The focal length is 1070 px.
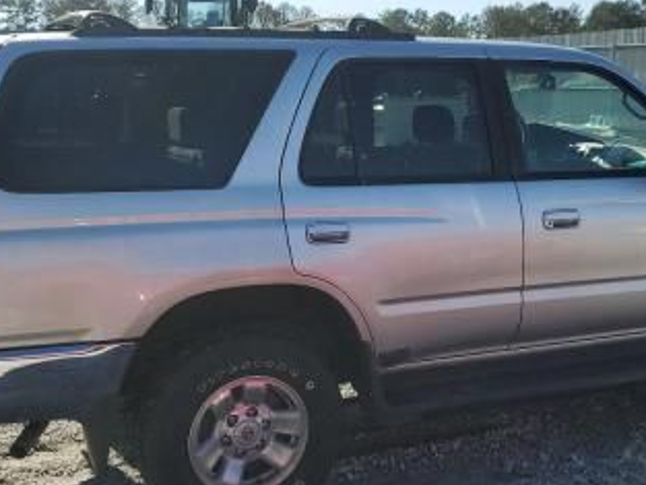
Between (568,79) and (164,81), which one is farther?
(568,79)

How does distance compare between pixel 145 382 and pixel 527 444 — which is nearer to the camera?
pixel 145 382

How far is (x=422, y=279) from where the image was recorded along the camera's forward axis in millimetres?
4413

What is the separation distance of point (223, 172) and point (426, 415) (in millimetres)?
1356

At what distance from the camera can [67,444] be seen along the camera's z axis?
17.9 feet

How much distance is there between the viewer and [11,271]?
3.82m

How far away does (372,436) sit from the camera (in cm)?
531

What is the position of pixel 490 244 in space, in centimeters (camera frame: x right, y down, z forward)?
(71, 1, 452)

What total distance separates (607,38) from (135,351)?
2413 cm

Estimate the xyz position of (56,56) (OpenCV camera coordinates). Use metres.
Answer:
(-0.98, -0.69, 4.06)

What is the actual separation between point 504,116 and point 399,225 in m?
0.79

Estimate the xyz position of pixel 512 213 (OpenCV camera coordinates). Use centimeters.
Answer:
(82, -12, 457)

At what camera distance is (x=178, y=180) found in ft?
13.4

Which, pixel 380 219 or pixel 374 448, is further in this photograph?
pixel 374 448

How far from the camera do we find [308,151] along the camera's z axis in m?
4.30

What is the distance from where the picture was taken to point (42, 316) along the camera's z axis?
12.8 feet

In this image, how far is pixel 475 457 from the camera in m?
4.98

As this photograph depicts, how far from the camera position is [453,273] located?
14.7 feet

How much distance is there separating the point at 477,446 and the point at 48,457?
208cm

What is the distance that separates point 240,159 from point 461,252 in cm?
101

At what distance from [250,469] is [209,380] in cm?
44
